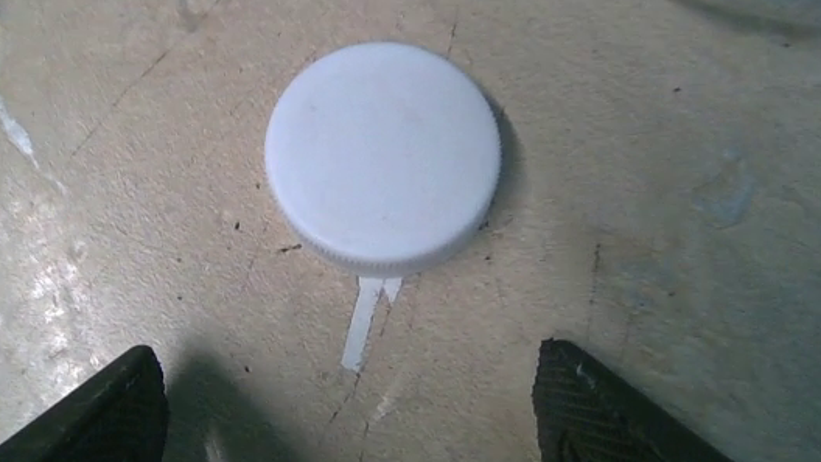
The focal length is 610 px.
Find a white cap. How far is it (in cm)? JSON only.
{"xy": [383, 153], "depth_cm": 10.3}
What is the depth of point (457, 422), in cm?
9.6
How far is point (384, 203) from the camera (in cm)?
10.0
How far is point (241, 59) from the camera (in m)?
0.117
